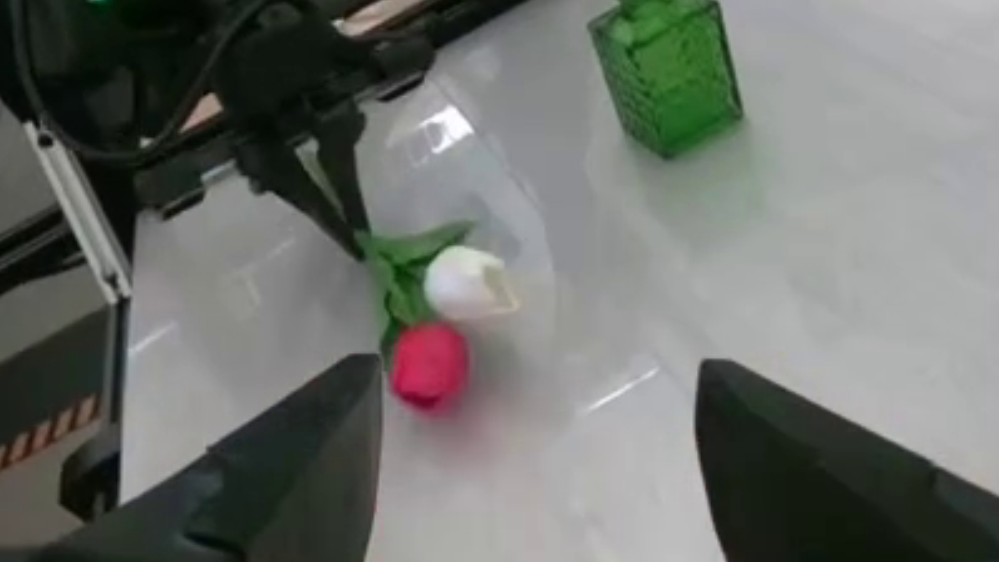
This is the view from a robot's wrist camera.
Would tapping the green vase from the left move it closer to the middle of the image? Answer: No.
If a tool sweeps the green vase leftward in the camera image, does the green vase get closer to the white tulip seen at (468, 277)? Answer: Yes.
